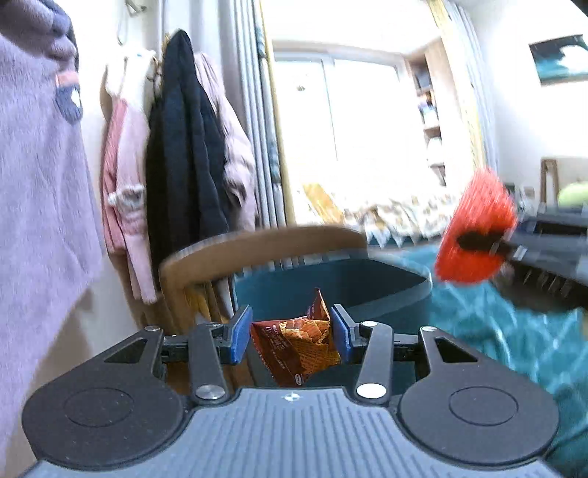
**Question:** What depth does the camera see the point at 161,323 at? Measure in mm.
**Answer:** 1314 mm

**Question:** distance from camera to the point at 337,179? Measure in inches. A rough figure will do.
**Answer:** 72 in

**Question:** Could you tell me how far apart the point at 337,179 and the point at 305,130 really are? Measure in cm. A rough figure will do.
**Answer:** 54 cm

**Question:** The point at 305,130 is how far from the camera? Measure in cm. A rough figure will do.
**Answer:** 205 cm

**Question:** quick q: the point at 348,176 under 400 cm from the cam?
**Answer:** yes

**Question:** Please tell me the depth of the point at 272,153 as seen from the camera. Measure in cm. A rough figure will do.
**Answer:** 126 cm

